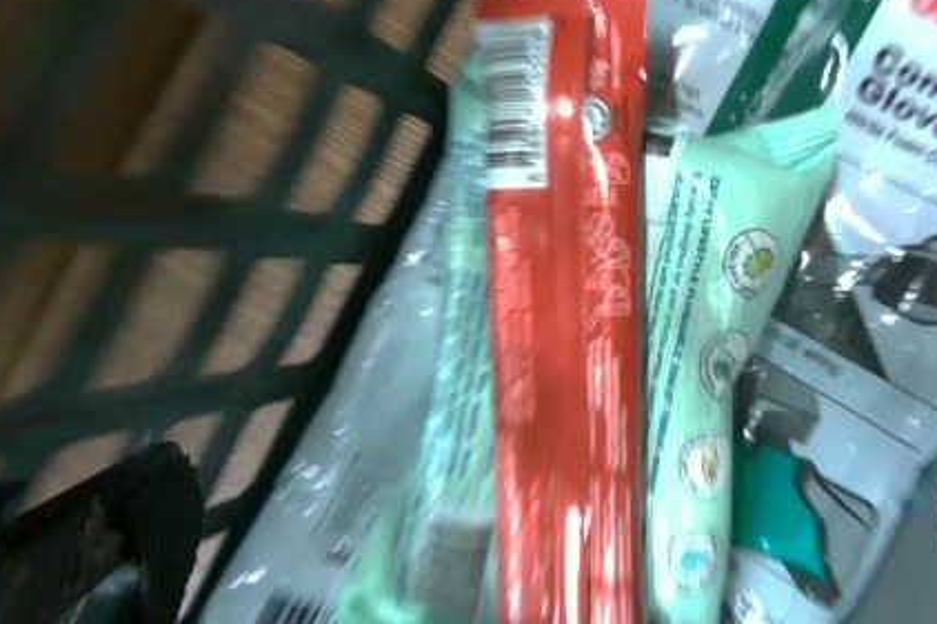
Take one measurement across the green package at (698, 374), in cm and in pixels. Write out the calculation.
Actual size ≈ 9.4 cm
Edge pixels: (648, 571), (762, 125)
Size in the image = √((762 - 648)² + (571 - 125)²) = 460 px
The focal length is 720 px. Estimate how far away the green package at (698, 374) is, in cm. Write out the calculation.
Distance = focal length × actual size / size in the image = 720 × 9.4 / 460 = 14.7 cm
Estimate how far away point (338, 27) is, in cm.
12.4
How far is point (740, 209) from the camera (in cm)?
14.1
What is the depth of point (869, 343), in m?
0.158
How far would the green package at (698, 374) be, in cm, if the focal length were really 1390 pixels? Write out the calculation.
Distance = focal length × actual size / size in the image = 1390 × 9.4 / 460 = 28.4 cm
